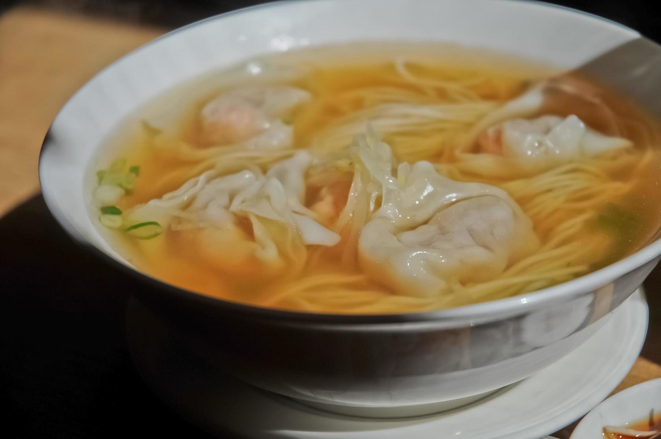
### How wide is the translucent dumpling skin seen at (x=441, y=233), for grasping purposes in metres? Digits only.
0.044

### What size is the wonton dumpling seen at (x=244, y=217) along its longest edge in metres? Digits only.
0.056

